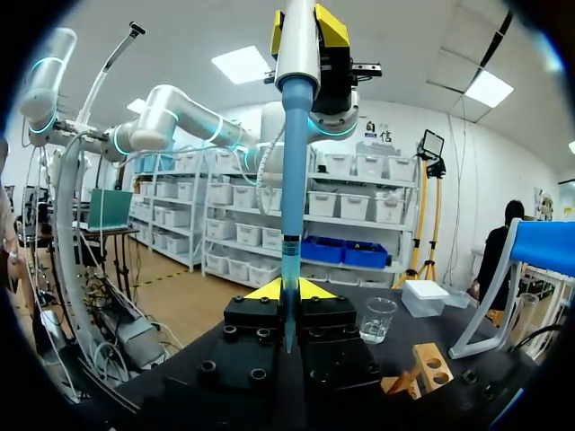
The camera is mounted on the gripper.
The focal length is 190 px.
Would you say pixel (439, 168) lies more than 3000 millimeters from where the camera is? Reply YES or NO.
NO
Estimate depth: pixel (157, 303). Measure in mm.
In this image, the depth of pixel (157, 303) is roughly 1288 millimeters.
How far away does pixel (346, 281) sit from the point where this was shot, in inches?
Along the camera's viewing axis, pixel (346, 281) is 74.9 inches out.
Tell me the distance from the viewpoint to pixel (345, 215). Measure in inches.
Seen from the camera, pixel (345, 215) lies at a depth of 68.7 inches.
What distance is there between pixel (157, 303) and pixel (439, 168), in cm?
A straight line from pixel (157, 303) to pixel (439, 168) would be 305.0 centimeters long.
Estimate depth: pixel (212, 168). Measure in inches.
Looking through the camera, pixel (212, 168) is about 87.7 inches away.
